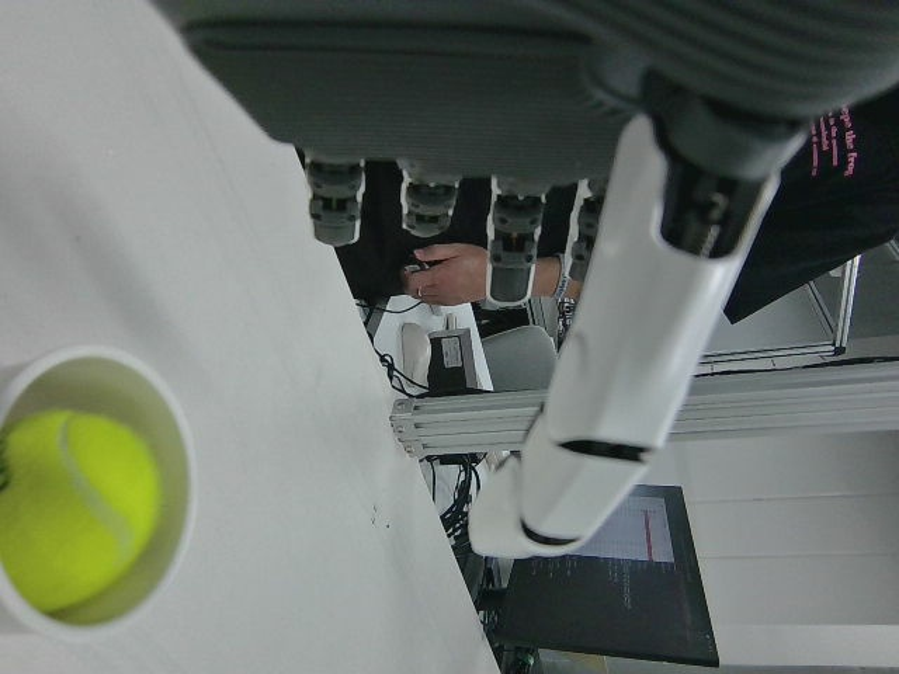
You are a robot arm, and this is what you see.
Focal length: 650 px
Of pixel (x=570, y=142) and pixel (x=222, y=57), pixel (x=222, y=57) is lower.
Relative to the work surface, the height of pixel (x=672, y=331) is 27.1 cm.
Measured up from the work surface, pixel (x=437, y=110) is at 24.5 cm.
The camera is 26.7 cm above the work surface.
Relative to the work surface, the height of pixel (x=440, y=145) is 24.3 cm.
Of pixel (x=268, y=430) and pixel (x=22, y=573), pixel (x=22, y=573) is higher.
